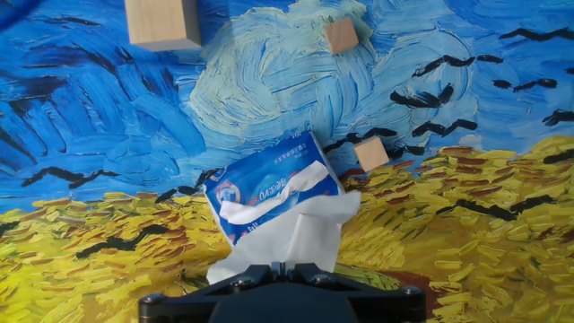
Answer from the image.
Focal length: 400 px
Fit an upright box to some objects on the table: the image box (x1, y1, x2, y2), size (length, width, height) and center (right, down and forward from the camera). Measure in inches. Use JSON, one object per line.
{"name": "blue tissue pack", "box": [204, 132, 344, 246], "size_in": [5.5, 3.1, 2.0], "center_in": [-0.7, 1.0, 18.1]}

